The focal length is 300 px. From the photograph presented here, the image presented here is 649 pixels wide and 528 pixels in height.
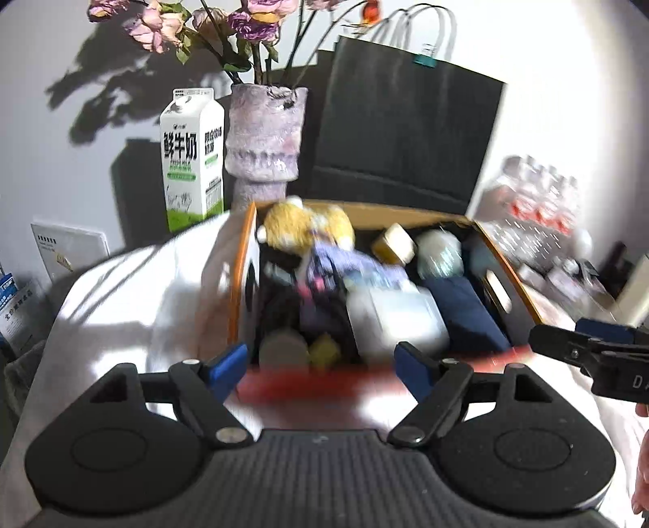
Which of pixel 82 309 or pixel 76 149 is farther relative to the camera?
pixel 76 149

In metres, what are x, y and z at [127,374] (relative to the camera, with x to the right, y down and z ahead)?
(-0.062, 0.033, 0.078)

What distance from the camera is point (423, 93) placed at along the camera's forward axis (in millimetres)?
353

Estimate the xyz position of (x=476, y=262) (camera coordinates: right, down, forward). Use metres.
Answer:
(0.221, -0.012, 0.394)

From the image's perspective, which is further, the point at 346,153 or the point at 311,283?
the point at 346,153

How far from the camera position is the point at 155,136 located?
518 mm

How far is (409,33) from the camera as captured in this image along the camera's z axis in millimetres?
368

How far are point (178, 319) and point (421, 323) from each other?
23.1cm

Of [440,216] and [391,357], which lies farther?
[440,216]

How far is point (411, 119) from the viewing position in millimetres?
375

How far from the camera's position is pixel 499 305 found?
343mm

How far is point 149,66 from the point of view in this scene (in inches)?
16.84

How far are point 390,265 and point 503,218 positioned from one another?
0.333m

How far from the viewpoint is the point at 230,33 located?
12.11 inches

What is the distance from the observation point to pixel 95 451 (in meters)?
0.042

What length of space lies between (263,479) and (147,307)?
0.274m

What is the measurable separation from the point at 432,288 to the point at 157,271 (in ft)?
1.003

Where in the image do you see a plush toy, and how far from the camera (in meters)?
(308, 227), 0.324 meters
